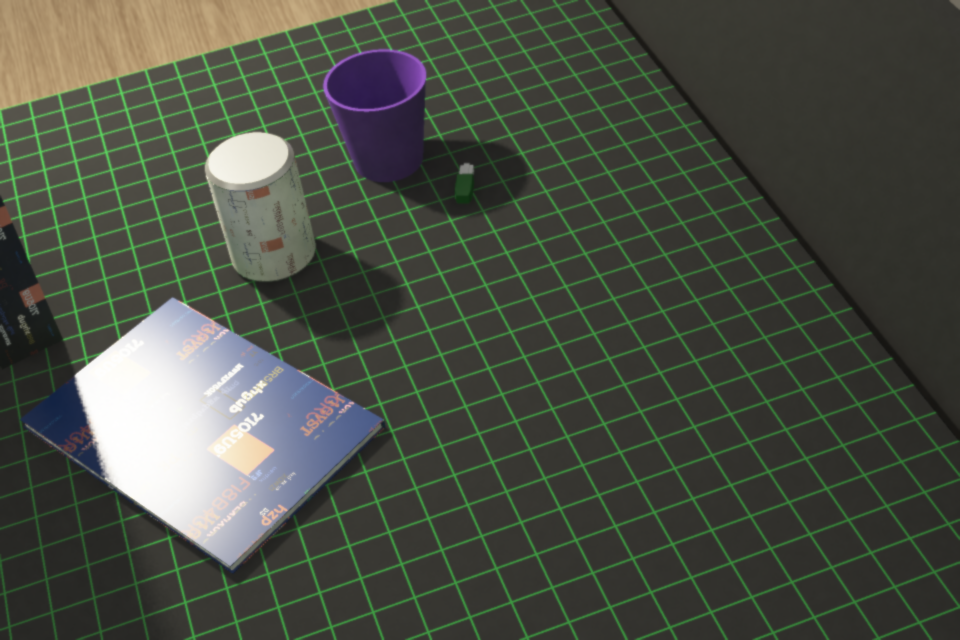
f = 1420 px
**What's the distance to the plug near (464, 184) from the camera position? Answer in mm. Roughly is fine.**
About 1271 mm

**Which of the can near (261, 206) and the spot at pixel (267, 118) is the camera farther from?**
The spot at pixel (267, 118)

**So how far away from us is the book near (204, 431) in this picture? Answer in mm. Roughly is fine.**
About 1095 mm

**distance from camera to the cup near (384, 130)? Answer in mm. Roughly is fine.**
About 1249 mm

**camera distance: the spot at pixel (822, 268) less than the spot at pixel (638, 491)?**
Nope

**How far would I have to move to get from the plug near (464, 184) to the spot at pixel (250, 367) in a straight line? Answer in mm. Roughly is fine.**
About 268 mm

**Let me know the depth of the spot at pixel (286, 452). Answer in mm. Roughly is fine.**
About 1073 mm

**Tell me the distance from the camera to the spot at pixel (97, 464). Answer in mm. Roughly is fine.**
About 1082 mm

